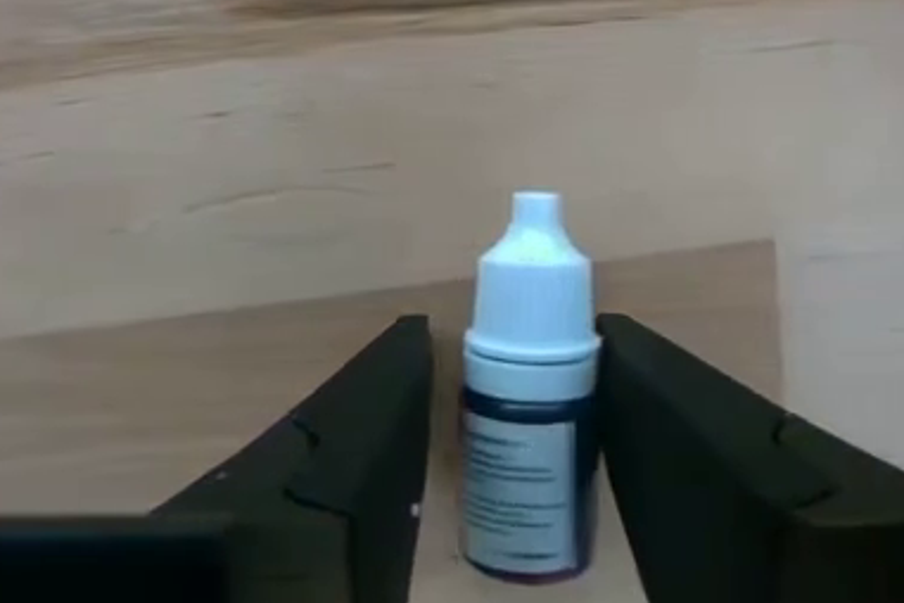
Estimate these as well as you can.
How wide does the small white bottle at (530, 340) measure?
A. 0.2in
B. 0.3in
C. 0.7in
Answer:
C.
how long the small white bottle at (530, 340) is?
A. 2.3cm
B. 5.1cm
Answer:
B.
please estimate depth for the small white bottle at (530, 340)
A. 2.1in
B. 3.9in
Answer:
B.
